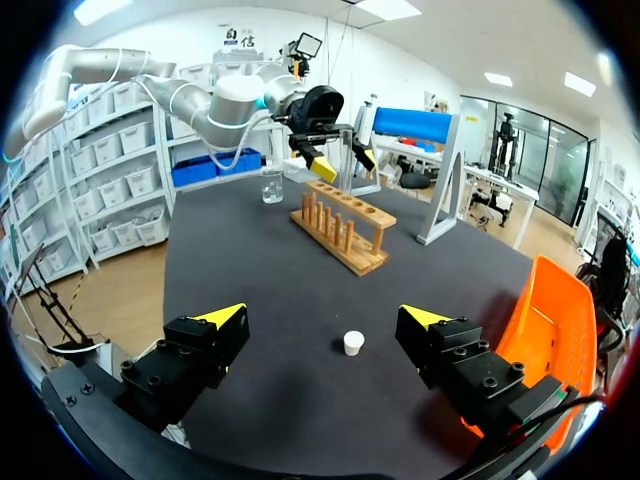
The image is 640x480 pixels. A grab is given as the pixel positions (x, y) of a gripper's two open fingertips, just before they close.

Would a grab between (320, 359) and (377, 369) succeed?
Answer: No

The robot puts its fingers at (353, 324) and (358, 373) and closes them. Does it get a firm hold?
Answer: Yes

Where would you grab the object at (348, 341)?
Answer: [[333, 343], [370, 350]]

